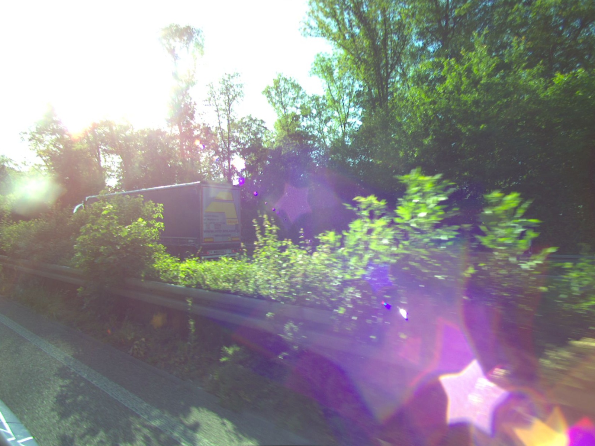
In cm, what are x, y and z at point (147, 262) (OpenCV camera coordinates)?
(-247, 63, 607)

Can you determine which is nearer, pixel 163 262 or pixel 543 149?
pixel 163 262

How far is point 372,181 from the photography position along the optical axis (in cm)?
2279

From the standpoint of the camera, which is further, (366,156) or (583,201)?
(366,156)

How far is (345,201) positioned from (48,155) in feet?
205

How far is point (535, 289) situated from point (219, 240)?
14.7 metres

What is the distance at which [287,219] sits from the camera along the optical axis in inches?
1016

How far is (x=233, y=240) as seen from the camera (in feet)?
53.9

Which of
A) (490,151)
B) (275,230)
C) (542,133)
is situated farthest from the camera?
(490,151)

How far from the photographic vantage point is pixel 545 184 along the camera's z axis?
16054 mm

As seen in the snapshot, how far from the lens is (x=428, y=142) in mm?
18765

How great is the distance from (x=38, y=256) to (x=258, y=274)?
326 inches

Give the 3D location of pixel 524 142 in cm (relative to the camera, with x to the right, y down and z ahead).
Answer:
(935, -323, 1549)

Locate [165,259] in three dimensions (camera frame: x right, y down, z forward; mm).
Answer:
(-2314, 620, 6455)

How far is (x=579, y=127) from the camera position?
16.5m

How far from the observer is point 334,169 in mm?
23452

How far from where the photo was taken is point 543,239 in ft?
52.9

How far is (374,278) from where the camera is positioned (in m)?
13.9

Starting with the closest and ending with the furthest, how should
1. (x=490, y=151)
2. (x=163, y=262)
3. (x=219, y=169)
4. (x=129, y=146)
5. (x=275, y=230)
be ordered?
(x=275, y=230) → (x=163, y=262) → (x=490, y=151) → (x=129, y=146) → (x=219, y=169)

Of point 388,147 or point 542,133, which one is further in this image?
point 388,147

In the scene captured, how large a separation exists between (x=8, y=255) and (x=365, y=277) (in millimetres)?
11091

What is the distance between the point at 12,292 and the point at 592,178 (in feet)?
66.7

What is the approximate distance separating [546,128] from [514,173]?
3.07 m
